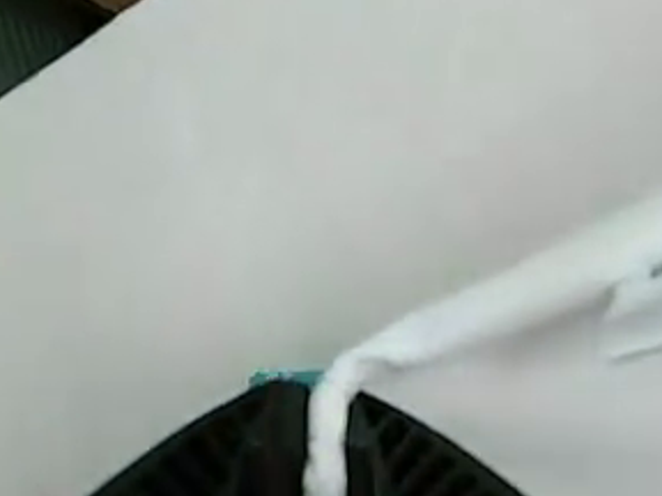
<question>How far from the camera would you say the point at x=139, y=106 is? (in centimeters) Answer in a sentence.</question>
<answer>Relative to the camera, the point at x=139, y=106 sits at a depth of 34.6cm.</answer>
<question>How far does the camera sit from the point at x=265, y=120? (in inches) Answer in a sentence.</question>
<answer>From the lens, the point at x=265, y=120 is about 12.8in away.</answer>
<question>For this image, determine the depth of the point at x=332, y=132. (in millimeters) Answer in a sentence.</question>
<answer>The distance from the camera to the point at x=332, y=132 is 316mm.</answer>
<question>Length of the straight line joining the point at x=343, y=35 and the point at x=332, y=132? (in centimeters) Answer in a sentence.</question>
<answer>The distance separating the point at x=343, y=35 and the point at x=332, y=132 is roughly 3.0cm.</answer>
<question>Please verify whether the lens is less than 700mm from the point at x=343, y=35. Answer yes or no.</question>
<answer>Yes.</answer>
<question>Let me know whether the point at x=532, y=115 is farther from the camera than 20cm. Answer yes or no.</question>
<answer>Yes.</answer>
